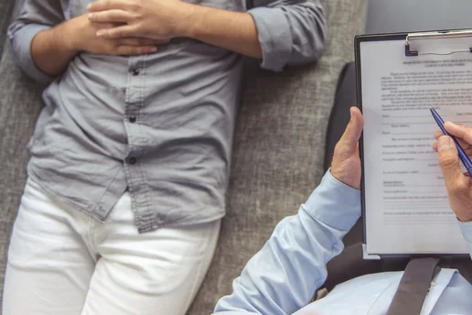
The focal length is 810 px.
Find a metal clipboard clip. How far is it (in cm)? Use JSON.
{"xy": [443, 37], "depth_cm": 100.0}
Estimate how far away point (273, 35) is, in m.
1.36
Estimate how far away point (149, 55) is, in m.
1.37
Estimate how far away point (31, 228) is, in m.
1.35
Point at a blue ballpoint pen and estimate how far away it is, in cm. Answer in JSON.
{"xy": [468, 163], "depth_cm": 96.4}
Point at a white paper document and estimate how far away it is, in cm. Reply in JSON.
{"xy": [413, 128], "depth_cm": 104.4}
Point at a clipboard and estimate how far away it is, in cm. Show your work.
Location: (448, 55)
Edge pixels: (373, 258), (461, 29)
Apparent size = √((461 - 373)² + (258 - 29)²) = 245 px
Physical size ≈ 30.6 cm
Depth = focal length × physical size / apparent size = 810 × 30.6 / 245 = 101.2 cm
